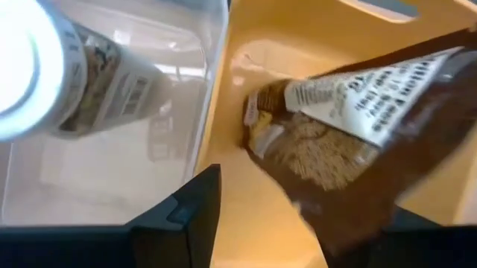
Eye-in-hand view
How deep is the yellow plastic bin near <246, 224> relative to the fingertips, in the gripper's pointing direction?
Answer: approx. 0.060 metres
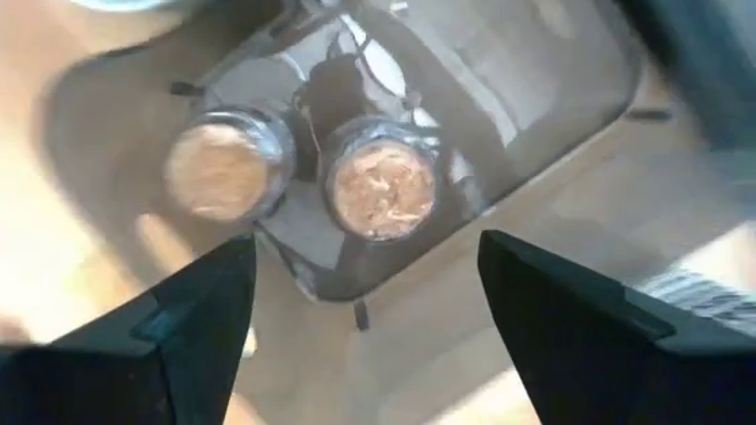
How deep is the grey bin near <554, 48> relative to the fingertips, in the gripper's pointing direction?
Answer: approx. 0.098 metres
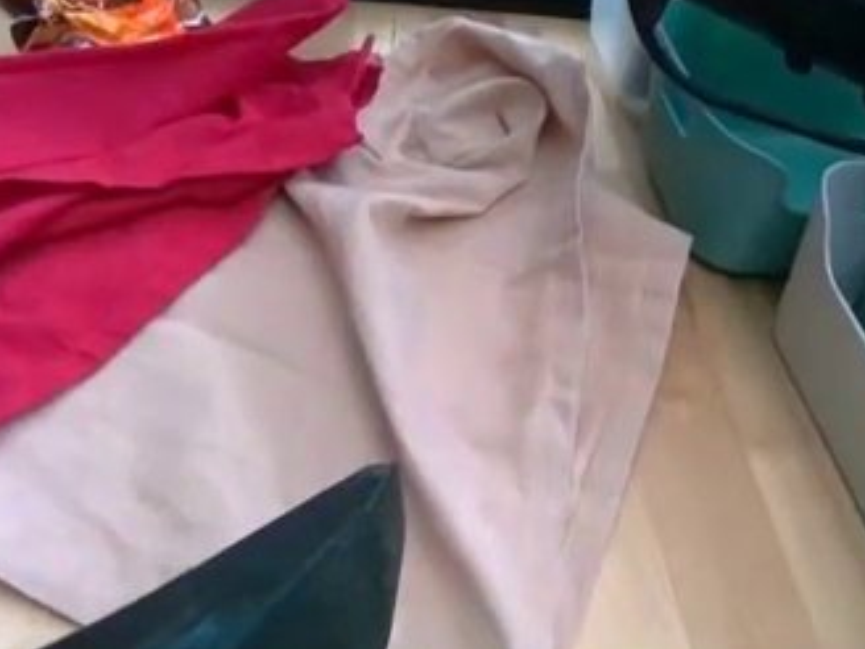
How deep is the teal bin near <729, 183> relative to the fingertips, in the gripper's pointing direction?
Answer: approx. 0.285 metres
